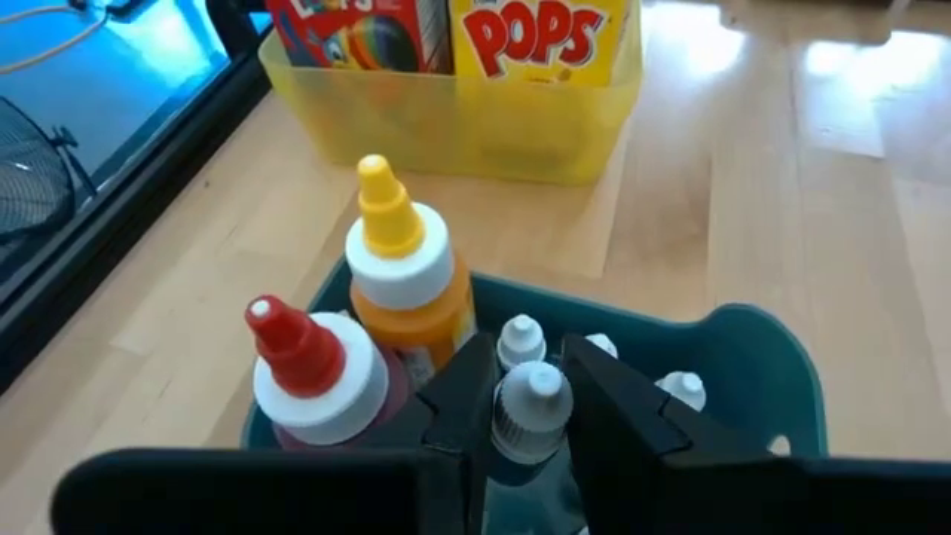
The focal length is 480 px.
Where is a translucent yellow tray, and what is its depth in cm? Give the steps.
Pixel: (516, 131)
Opposite edges: (297, 117), (637, 94)
Size in pixels = sqrt((637 - 297)^2 + (117 - 94)^2) = 341 px
True size: about 17.2 cm
Depth = focal length * true size / size in pixels = 480 * 17.2 / 341 = 24.2 cm
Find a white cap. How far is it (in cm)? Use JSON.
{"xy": [532, 391], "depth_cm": 8.7}
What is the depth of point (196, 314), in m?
0.228
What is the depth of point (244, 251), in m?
0.249
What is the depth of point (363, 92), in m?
0.231
